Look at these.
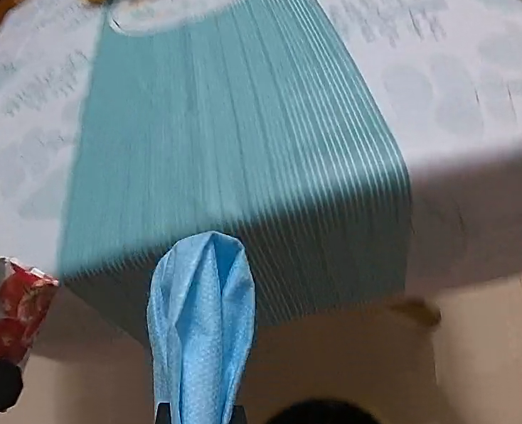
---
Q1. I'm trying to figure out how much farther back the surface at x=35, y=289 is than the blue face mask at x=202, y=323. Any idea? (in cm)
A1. 3.9 cm

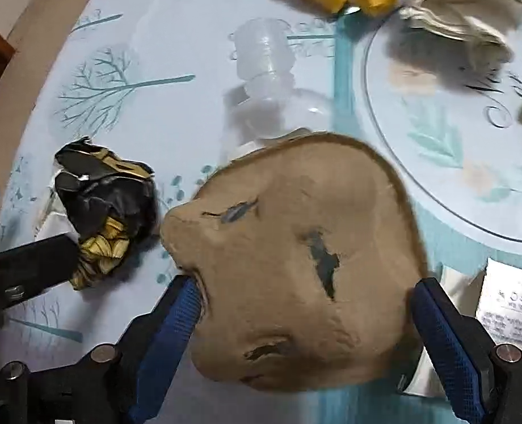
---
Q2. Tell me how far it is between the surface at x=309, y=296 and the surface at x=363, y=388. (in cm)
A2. 6.5 cm

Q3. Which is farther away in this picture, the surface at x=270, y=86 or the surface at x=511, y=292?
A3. The surface at x=270, y=86

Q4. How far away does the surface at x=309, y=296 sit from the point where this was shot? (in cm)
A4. 10.9 cm

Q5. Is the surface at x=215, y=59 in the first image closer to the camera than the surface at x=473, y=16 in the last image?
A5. No

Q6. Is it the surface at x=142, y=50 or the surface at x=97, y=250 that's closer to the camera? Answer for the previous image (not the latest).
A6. The surface at x=97, y=250

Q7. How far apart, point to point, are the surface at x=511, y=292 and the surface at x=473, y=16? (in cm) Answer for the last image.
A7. 14.6 cm

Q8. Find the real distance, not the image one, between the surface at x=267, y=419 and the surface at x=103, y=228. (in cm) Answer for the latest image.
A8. 11.3 cm

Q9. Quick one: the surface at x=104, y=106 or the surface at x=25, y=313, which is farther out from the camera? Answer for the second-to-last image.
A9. The surface at x=104, y=106

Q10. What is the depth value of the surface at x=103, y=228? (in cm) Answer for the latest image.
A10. 14.8 cm

